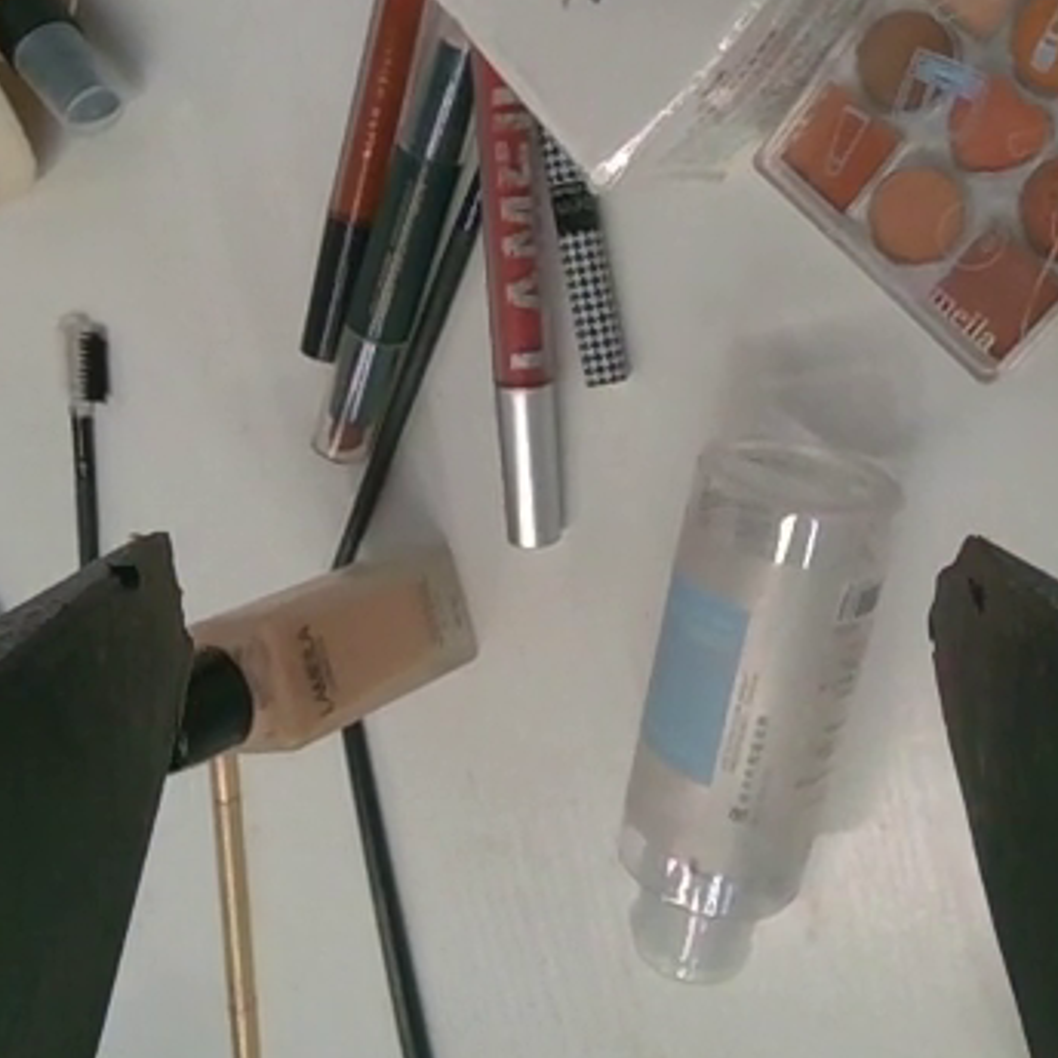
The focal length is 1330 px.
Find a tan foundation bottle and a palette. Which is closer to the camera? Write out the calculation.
Tan foundation bottle: at (339, 644), depth ≈ 30.8 cm
Palette: at (1038, 96), depth ≈ 23.2 cm
Comparison: 23.2 < 30.8
Closer to the camera: palette
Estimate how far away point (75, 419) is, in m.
0.422
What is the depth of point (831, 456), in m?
0.273
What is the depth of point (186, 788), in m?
0.430
